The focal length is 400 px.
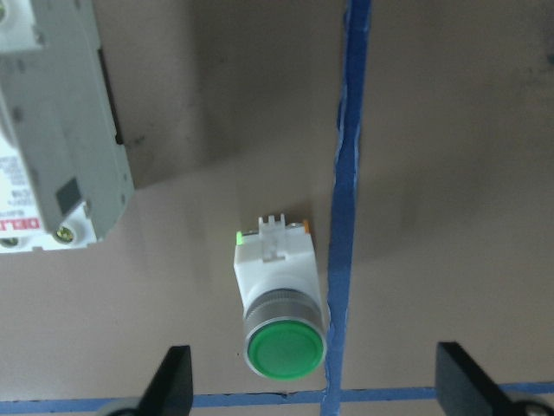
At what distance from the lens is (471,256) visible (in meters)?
0.188

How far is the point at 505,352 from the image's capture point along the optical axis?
215 millimetres

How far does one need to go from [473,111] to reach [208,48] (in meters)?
0.106

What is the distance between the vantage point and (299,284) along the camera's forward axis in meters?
0.140

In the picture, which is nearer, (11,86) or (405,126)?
(11,86)

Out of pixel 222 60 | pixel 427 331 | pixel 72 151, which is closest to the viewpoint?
pixel 72 151

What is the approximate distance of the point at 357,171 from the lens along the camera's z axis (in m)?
0.168

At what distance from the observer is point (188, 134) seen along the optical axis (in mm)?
159

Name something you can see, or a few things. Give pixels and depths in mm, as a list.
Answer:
- button [277, 300]: 131 mm

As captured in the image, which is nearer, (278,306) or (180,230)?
(278,306)

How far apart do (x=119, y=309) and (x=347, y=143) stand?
0.133 meters

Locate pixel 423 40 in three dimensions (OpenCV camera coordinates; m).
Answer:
(0.052, -0.061, 0.148)

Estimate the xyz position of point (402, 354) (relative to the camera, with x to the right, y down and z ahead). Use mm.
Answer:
(64, 79, 212)

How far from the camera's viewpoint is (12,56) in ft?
0.307

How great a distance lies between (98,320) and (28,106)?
0.129 meters

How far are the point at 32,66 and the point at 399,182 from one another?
0.136 metres

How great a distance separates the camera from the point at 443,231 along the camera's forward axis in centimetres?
18.2

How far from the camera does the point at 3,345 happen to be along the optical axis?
19.9 centimetres
